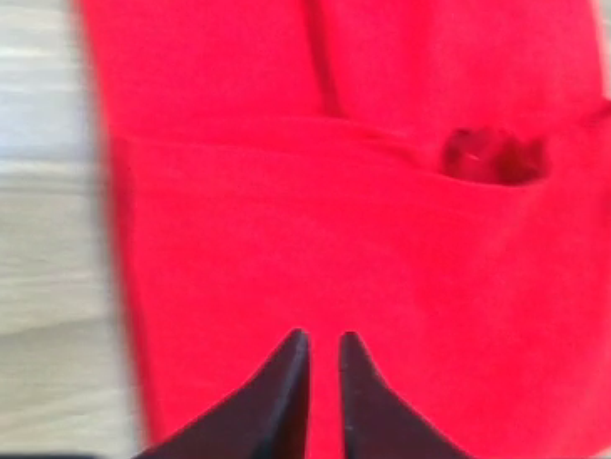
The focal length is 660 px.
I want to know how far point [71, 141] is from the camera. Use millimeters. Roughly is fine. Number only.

228

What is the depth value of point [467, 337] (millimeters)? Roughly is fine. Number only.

295

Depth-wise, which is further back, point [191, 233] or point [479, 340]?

point [479, 340]

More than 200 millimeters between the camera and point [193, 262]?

yep

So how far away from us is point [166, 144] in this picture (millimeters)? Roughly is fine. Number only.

234

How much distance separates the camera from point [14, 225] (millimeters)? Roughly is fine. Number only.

222

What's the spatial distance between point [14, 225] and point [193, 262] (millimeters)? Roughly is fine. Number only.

60

